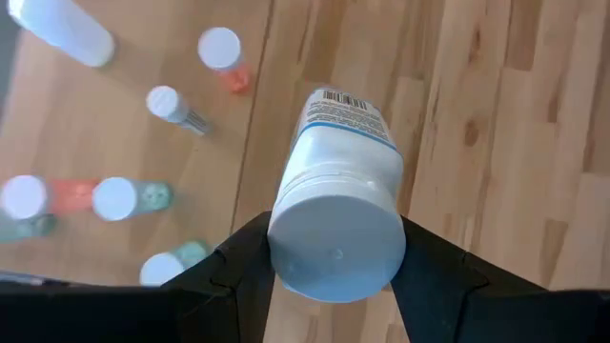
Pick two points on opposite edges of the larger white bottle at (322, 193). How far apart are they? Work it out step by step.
Actual span ~ 3.7 cm
Edges: (281, 181), (400, 217)
Apparent span = sqrt((400 - 281)**2 + (217 - 181)**2) = 124 px
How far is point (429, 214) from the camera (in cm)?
40.1
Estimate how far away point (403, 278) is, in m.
0.087
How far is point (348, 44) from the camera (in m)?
0.404
